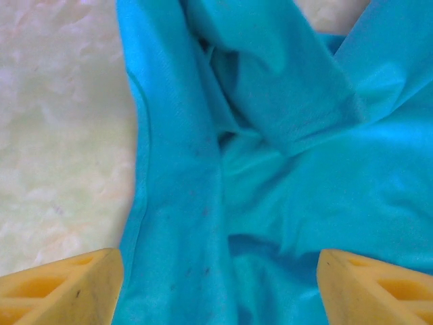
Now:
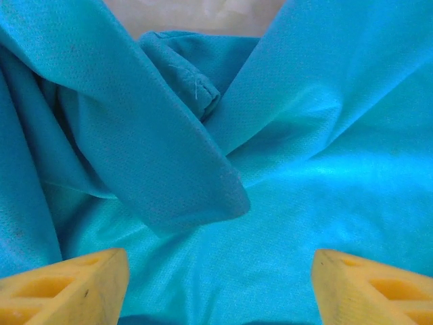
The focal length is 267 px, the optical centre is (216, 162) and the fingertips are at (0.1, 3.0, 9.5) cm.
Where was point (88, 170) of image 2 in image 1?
[234, 114]
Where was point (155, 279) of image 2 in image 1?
[261, 206]
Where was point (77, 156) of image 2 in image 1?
[228, 104]
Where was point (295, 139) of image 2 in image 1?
[368, 106]
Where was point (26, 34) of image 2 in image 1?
[225, 16]
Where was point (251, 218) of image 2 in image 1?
[332, 166]
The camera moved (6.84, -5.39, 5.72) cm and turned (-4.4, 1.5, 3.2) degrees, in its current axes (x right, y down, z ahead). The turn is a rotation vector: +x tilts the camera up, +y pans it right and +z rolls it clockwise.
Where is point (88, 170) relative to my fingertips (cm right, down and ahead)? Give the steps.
In image 1: (234, 114)
Lens distortion: small
Without the rotation = (234, 114) rotated by (4.4, -1.5, -3.2) degrees = (224, 92)
Disparity in x = 224 - 88 = 136 px
Pixels from centre = 224 - 216 = 8 px
Depth = (focal length * move right - pixels from centre * move ahead) / disparity = (267 * 6.84 - 8 * 5.72) / 136 = (1826.28 - 45.76) / 136 = 1780.52 / 136 = 13.1 cm
Right of the camera = (x - centre x) * depth / focal length = (88 - 216) * 13.1 / 267 = -6.3 cm
Down from the camera = (y - centre y) * depth / focal length = (170 - 162) * 13.1 / 267 = 0.4 cm
From the fingertips = (right, down, depth) - fingertips = (-6.3, 0.4, 13.1) - (0.1, 3.0, 9.5) = (-6.4, -2.6, 3.6) cm
If I closed now, would that point be between the fingertips? no
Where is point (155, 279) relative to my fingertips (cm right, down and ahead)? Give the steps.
In image 1: (261, 206)
Lens distortion: small
Without the rotation = (261, 206) rotated by (4.4, -1.5, -3.2) degrees = (255, 183)
Disparity in x = 255 - 155 = 100 px
Pixels from centre = 255 - 216 = 39 px
Depth = (focal length * move right - pixels from centre * move ahead) / disparity = (267 * 6.84 - 39 * 5.72) / 100 = (1826.28 - 223.08) / 100 = 1603.2 / 100 = 16.0 cm
Right of the camera = (x - centre x) * depth / focal length = (155 - 216) * 16.0 / 267 = -3.7 cm
Down from the camera = (y - centre y) * depth / focal length = (279 - 162) * 16.0 / 267 = 7.0 cm
From the fingertips = (right, down, depth) - fingertips = (-3.7, 7.0, 16.0) - (0.1, 3.0, 9.5) = (-3.8, 4.0, 6.5) cm
If I closed now, would that point be between the fingertips? no
